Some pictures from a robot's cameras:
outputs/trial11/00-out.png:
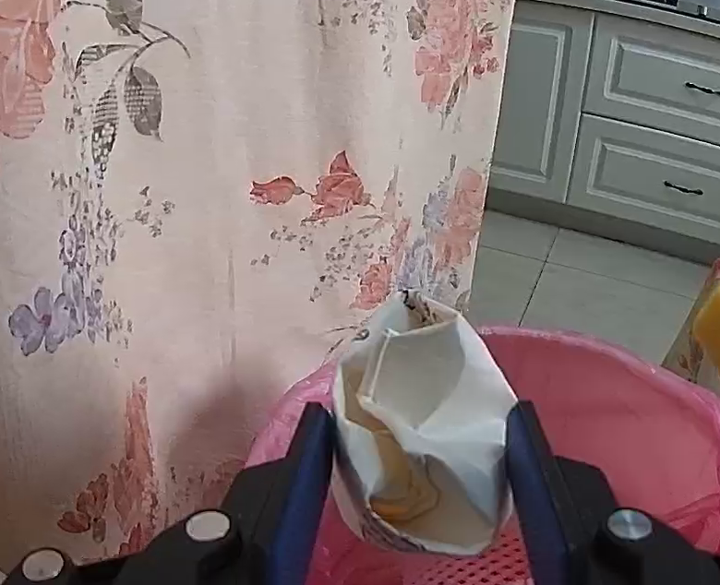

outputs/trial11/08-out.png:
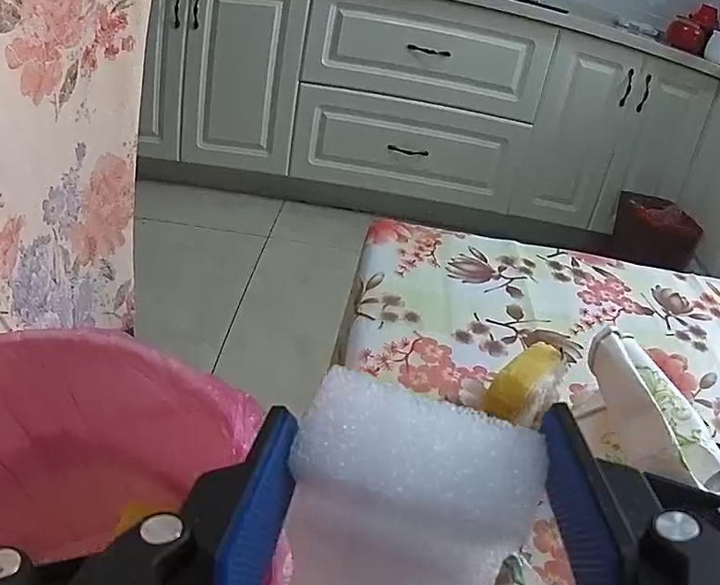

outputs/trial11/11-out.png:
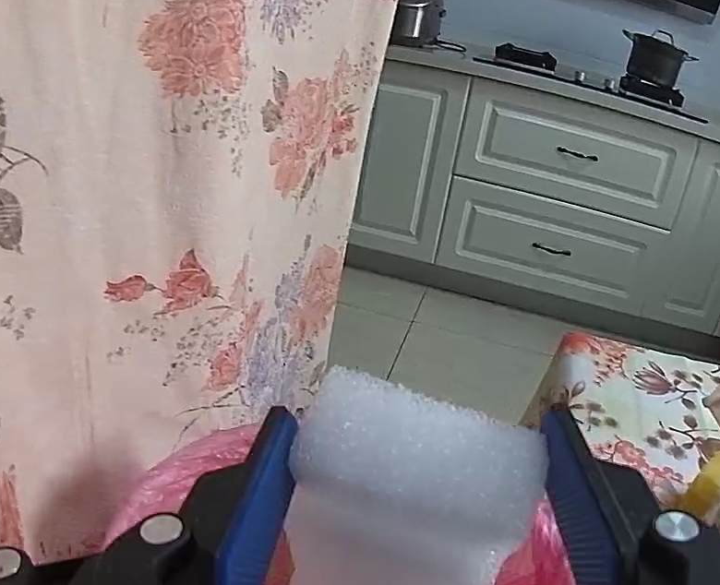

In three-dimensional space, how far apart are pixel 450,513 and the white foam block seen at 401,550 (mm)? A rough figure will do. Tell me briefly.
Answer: They're about 18 mm apart.
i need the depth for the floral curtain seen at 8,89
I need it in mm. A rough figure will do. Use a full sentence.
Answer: The camera is 192 mm from the floral curtain seen at 8,89.
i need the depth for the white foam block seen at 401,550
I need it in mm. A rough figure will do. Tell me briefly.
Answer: 121 mm, roughly.
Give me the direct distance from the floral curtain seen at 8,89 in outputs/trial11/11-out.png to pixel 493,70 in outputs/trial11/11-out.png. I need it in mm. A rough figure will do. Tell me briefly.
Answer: It's about 1598 mm.
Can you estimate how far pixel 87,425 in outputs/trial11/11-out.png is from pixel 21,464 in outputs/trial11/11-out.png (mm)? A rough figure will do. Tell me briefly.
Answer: Just about 61 mm.
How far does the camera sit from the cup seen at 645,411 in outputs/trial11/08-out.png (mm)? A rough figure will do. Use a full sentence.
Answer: The camera is 211 mm from the cup seen at 645,411 in outputs/trial11/08-out.png.
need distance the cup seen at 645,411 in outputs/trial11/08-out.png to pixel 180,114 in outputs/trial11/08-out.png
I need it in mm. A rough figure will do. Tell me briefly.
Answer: Best guess: 1787 mm.
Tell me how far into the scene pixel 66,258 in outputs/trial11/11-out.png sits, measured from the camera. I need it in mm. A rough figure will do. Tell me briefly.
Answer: It's roughly 262 mm from the lens.
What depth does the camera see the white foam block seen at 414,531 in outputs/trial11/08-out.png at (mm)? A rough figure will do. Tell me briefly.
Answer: It's roughly 117 mm from the lens.
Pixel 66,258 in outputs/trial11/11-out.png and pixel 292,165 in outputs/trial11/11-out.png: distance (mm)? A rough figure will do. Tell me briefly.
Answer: They're about 278 mm apart.
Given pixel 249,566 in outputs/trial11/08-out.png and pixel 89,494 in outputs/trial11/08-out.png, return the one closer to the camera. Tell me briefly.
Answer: Going with pixel 249,566 in outputs/trial11/08-out.png.
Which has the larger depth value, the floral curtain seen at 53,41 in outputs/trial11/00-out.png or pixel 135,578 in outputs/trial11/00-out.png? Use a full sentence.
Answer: It would be the floral curtain seen at 53,41 in outputs/trial11/00-out.png.
